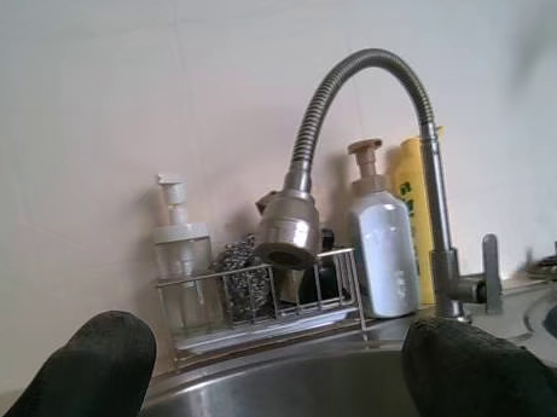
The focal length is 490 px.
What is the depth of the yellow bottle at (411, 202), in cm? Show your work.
True size ≈ 18.4 cm
Edge pixels: (403, 142), (425, 304)
Apparent size = √((425 − 403)² + (304 − 142)²) = 163 px
Distance from the camera = focal length × true size ÷ apparent size = 490 × 18.4 ÷ 163 = 55.3 cm
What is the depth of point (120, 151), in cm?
51.4
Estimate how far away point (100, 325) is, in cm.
8.9
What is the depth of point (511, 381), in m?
0.069
